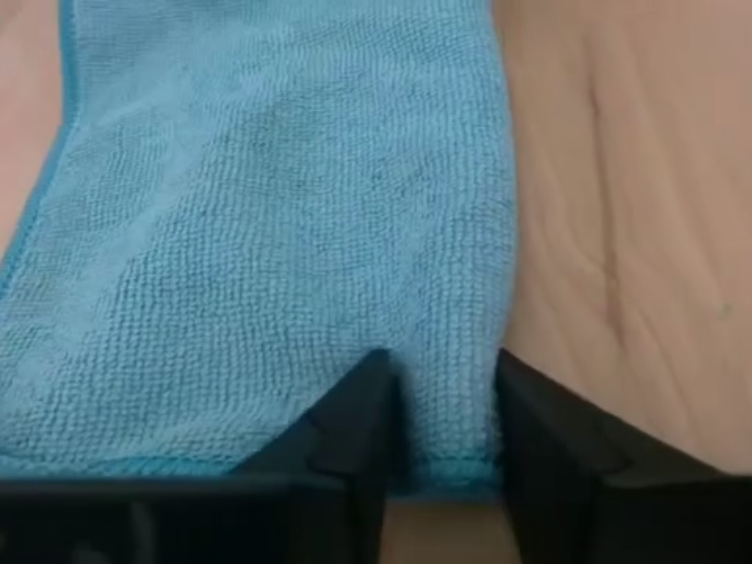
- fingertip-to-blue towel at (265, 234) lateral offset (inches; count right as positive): -1.6
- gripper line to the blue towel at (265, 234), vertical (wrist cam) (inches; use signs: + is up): 1.0
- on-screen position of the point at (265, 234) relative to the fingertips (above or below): above
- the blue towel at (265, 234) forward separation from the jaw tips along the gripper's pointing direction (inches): 0.9
